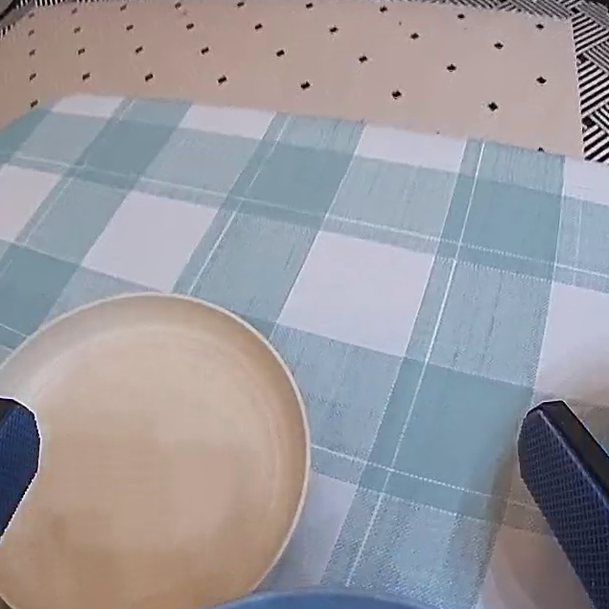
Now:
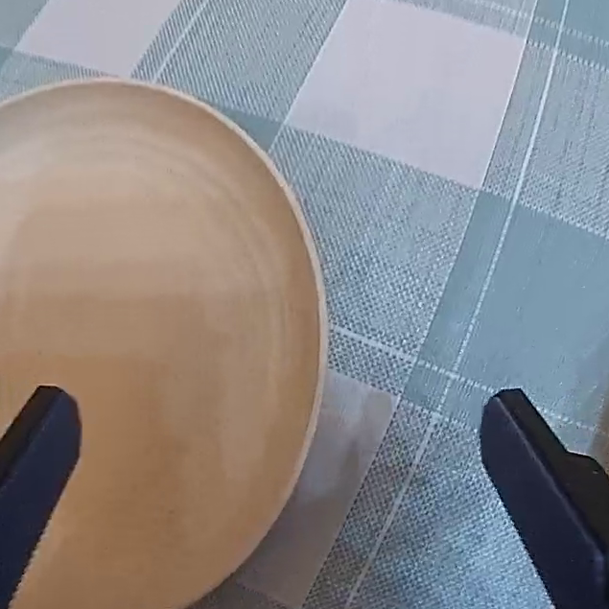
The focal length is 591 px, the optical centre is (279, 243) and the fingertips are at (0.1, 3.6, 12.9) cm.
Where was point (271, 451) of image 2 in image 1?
[276, 523]
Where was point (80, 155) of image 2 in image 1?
[141, 343]
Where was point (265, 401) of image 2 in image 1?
[271, 493]
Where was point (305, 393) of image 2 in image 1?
[294, 488]
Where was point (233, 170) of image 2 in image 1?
[246, 352]
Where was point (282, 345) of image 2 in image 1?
[278, 459]
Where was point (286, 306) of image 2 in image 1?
[282, 435]
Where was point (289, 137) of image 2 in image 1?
[281, 332]
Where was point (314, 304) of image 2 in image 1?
[301, 432]
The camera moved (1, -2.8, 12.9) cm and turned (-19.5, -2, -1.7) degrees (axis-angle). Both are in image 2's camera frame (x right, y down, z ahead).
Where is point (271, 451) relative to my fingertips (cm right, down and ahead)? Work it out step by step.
Same point in image 1: (276, 523)
Lens distortion: too large to triangulate
Depth ≈ 18.5 cm
Right of the camera ≈ -0.3 cm
Down from the camera ≈ 6.8 cm
From the fingertips = (right, down, depth) - fingertips = (-0.3, 6.8, 18.5) - (0.1, 3.6, 12.9) = (-0.4, 3.2, 5.6) cm
Between the fingers? no
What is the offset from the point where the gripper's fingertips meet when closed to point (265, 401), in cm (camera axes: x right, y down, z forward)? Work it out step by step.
Same point in image 1: (271, 493)
Lens distortion: too large to triangulate
Depth ≈ 19.4 cm
Right of the camera = (x - centre x) × depth / focal length = (265 - 279) × 19.4 / 591 = -0.5 cm
Down from the camera = (y - centre y) × depth / focal length = (401 - 243) × 19.4 / 591 = 5.2 cm
From the fingertips = (right, down, depth) - fingertips = (-0.5, 5.2, 19.4) - (0.1, 3.6, 12.9) = (-0.6, 1.6, 6.5) cm
Between the fingers? no
